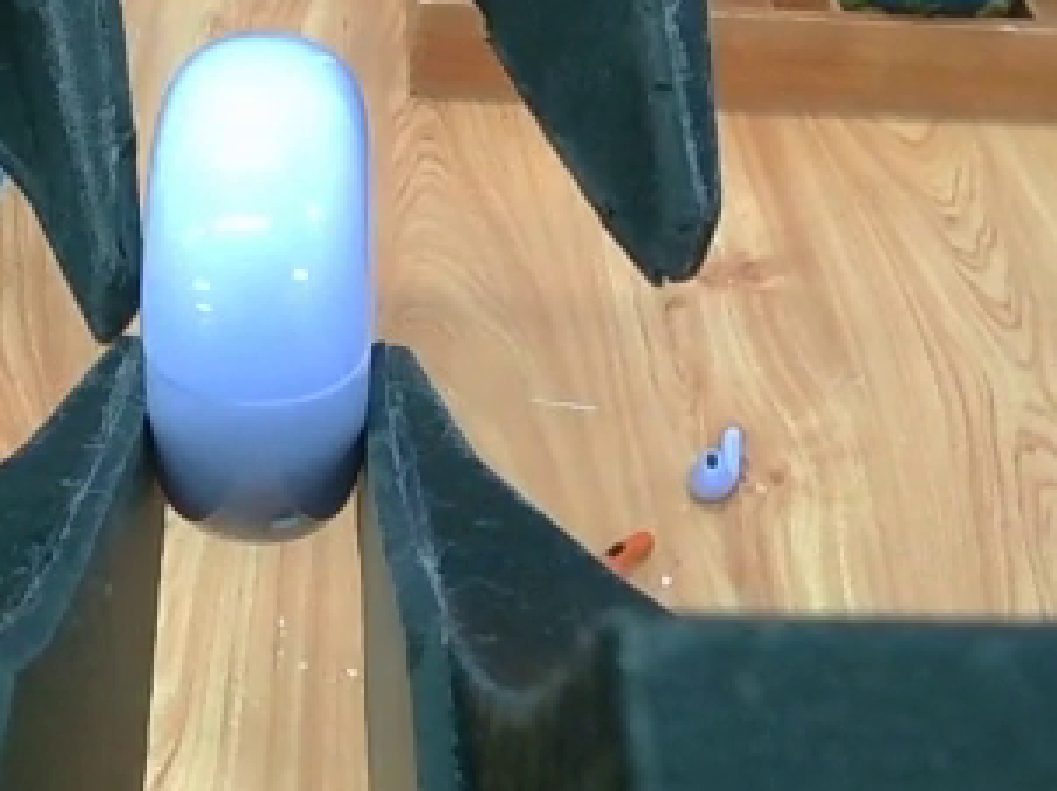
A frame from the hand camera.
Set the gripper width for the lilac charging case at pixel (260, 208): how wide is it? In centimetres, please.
Approx. 2.0 cm
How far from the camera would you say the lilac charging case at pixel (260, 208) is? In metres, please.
Approx. 0.115 m
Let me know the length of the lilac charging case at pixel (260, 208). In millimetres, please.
Approx. 45 mm
